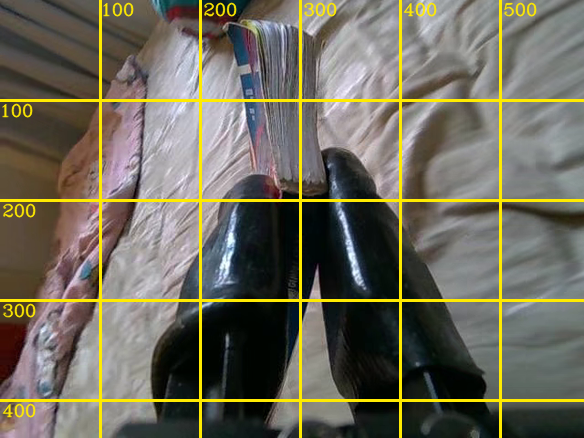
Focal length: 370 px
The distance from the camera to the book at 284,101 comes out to 9.0 centimeters.
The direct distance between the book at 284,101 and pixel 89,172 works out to 134.8 centimeters.
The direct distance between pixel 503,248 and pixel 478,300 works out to 4.0 centimeters.
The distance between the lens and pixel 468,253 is 27.0 centimeters.
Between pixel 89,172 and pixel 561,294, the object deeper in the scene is pixel 89,172.
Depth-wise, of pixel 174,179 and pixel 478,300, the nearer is pixel 478,300.
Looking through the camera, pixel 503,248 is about 25.2 centimeters away.
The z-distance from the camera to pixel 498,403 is 22.4 centimeters.
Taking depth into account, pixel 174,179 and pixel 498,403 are 67.5 centimeters apart.
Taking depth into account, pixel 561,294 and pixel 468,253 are 6.4 centimeters apart.
